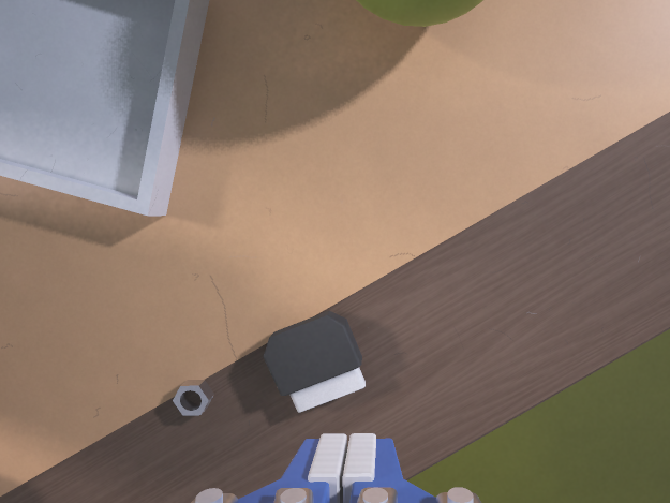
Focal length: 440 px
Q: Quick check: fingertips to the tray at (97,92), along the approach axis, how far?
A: roughly 2.8 inches
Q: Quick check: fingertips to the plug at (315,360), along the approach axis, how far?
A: roughly 2.6 inches
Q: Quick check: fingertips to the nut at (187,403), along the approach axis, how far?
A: roughly 2.9 inches
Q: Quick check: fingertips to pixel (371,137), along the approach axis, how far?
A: roughly 3.1 inches
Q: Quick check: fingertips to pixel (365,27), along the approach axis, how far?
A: roughly 3.0 inches
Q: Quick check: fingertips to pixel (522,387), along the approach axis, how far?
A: roughly 3.3 inches
